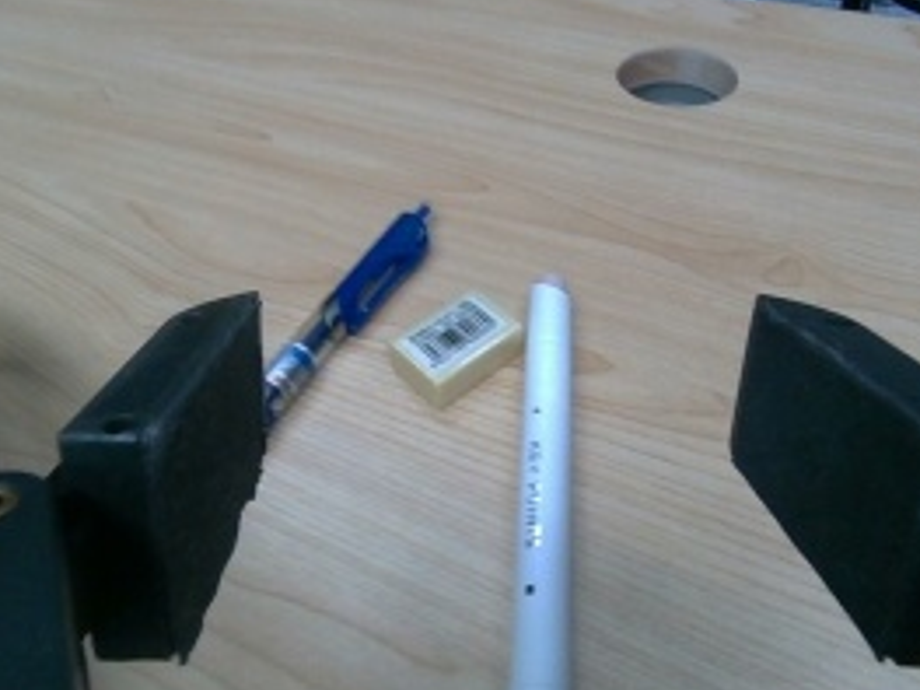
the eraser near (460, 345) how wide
2.3 centimetres

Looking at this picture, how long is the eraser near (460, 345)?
3.4 centimetres

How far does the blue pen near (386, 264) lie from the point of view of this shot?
24.3 centimetres

